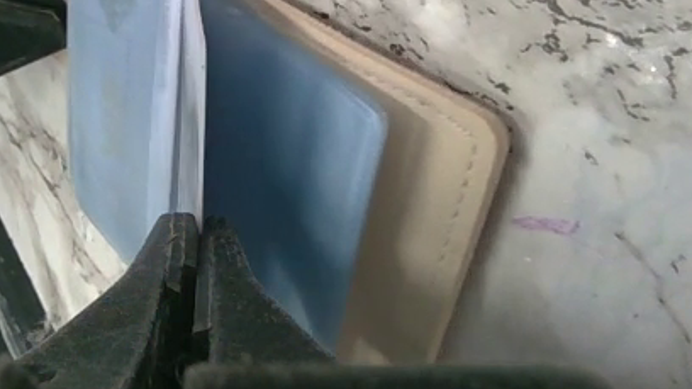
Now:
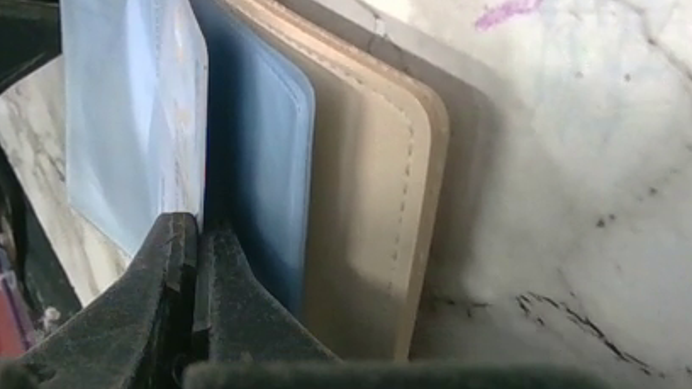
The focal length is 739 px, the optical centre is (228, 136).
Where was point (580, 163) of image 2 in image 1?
[581, 356]
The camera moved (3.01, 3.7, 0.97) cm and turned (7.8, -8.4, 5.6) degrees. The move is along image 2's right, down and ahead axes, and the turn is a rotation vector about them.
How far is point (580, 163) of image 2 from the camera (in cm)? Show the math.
In image 1: (581, 356)
Lens distortion: small
With the camera's turn undone = (581, 356) rotated by (-7.8, 8.4, -5.6) degrees = (778, 450)
Parallax in y = 450 - 163 = 287 px
Pixels from centre = 450 - 136 = 314 px
Depth = (focal length * move down - pixels from centre * move ahead) / parallax = (739 * 3.7 - 314 * 0.97) / 287 = (2734.3 - 304.58) / 287 = 2429.72 / 287 = 8.5 cm
